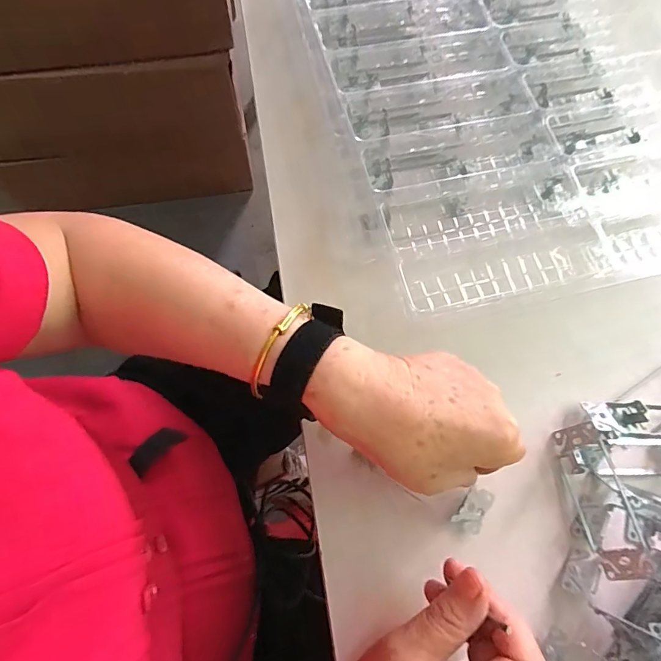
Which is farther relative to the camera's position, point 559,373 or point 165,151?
point 165,151

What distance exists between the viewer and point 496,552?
328mm

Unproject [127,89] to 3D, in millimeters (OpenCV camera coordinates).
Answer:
(-422, -501, 925)

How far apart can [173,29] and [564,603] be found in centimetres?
103.0

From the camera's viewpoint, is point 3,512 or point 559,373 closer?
point 3,512

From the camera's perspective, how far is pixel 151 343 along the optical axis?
1.029 ft

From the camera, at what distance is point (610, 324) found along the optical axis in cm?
39.5

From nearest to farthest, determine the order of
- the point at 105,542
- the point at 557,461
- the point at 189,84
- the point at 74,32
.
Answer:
the point at 105,542
the point at 557,461
the point at 74,32
the point at 189,84

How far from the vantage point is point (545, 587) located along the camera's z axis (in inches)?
12.67

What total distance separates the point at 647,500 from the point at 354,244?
312 mm

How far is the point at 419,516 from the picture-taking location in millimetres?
335

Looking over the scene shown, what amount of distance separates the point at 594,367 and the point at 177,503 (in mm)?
367

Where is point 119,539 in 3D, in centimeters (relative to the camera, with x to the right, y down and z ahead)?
(-11.1, 10.9, 23.3)

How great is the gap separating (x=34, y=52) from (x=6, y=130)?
0.805 ft

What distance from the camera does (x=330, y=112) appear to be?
44.2 cm

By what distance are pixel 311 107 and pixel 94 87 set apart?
2.293ft

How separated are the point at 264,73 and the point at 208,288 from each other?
0.318m

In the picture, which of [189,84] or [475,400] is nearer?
[475,400]

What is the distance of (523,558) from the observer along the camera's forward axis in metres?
0.328

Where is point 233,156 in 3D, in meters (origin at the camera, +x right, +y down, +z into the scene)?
(-0.252, -0.449, 1.150)

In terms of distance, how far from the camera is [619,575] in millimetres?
309

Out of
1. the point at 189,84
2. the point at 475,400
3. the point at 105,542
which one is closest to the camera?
the point at 105,542

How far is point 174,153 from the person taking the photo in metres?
1.115
